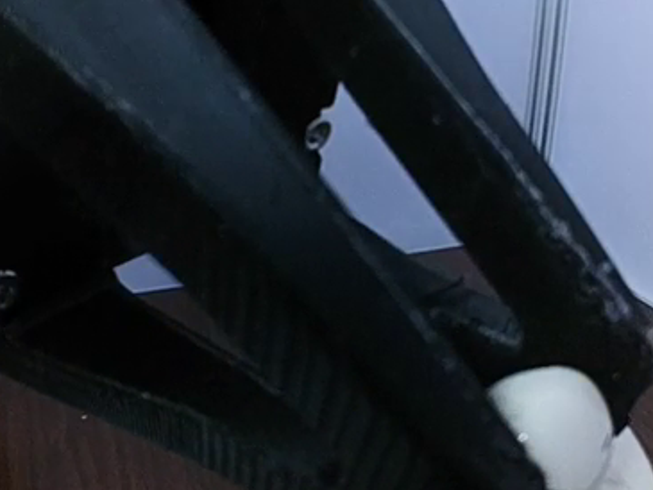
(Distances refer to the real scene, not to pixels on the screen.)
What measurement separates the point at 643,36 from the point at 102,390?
2.392ft

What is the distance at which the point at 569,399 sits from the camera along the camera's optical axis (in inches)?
1.90

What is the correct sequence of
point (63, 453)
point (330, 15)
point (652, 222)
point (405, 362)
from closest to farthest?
1. point (405, 362)
2. point (330, 15)
3. point (63, 453)
4. point (652, 222)

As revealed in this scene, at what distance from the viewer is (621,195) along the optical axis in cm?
68.5

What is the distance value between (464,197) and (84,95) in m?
0.036

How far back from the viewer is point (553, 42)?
0.759 meters

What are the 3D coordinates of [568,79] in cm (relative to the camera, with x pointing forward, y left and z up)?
(75.7, -32.4, 22.6)

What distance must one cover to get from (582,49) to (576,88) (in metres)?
0.054

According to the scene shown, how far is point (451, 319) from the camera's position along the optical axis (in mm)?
66

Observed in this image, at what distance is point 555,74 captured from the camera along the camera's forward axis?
0.774 metres

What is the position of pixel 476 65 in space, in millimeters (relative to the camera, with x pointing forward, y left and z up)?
(60, -15, 19)

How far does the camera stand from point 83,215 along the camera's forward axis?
6.9 cm

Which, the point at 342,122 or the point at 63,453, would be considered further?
the point at 342,122

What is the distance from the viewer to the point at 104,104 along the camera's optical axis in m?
0.038

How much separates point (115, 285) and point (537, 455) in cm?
5.6

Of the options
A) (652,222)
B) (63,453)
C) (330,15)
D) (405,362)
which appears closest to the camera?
(405,362)

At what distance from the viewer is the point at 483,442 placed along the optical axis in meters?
0.038

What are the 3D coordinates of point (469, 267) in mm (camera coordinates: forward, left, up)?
(726, -174, -28)

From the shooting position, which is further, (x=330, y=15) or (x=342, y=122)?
(x=342, y=122)

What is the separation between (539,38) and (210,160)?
32.86 inches

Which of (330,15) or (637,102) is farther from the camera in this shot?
(637,102)

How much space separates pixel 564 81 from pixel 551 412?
81.2 centimetres

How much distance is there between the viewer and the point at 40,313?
0.233 ft
